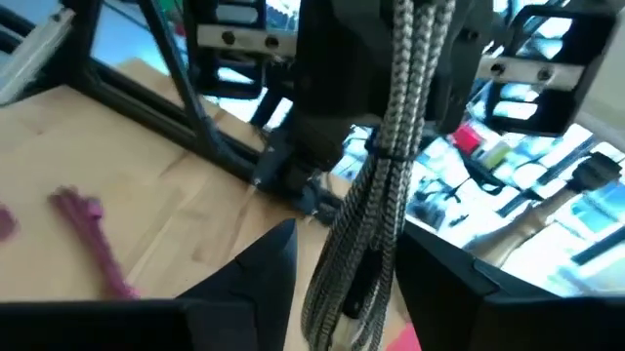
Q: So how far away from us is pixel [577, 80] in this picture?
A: 5.6 in
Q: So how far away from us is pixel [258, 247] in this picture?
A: 3.2 in
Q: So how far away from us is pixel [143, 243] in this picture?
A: 13.6 in
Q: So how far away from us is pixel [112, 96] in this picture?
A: 18.6 in
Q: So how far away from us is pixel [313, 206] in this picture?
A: 21.2 in
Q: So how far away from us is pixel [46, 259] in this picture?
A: 11.2 in
